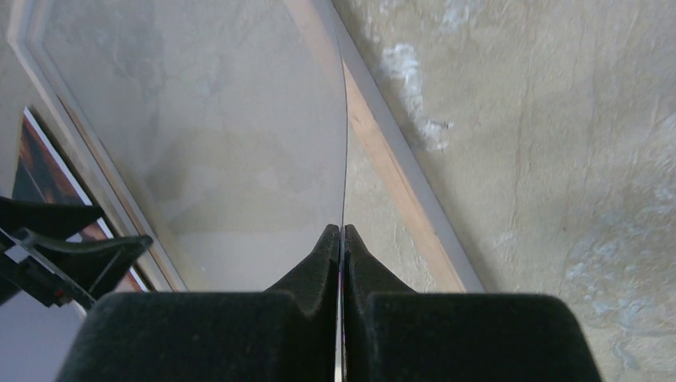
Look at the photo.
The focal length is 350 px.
For this image, determine the depth of the point at (387, 261).
Options: 88.7 centimetres | 45.2 centimetres | 23.0 centimetres
23.0 centimetres
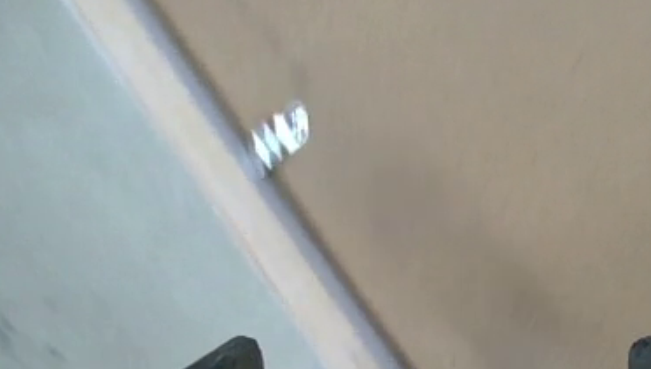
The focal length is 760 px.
For this image, determine the depth of the point at (497, 23).
Options: 37.4 centimetres | 72.7 centimetres | 19.2 centimetres
19.2 centimetres
